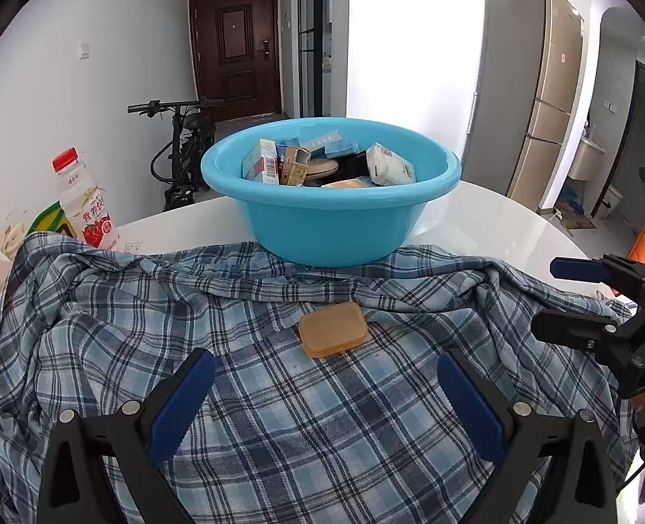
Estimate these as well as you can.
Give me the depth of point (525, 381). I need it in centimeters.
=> 18.4 cm
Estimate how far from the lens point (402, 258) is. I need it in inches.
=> 12.1 in
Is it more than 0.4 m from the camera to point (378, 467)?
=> No
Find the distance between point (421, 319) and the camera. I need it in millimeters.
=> 230 mm
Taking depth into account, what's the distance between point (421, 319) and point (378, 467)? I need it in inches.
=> 5.4 in
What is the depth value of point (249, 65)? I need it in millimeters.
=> 2963 mm
